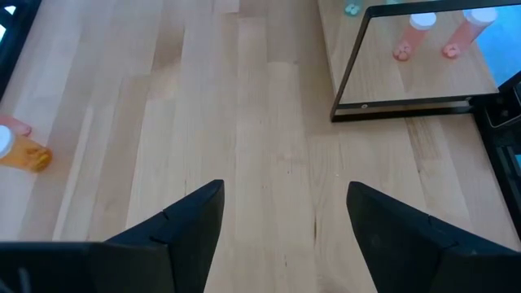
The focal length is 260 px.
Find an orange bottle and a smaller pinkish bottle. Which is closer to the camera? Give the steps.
Orange bottle: at (24, 155), depth: about 34.0 cm
Smaller pinkish bottle: at (422, 20), depth: about 29.1 cm
Compare the depths: 29.1 < 34.0
Closer to the camera: smaller pinkish bottle
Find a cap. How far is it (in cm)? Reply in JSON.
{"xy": [482, 16], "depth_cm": 28.6}
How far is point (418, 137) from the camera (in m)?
0.35
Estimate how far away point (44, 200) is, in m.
0.35
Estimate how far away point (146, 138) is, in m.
0.38
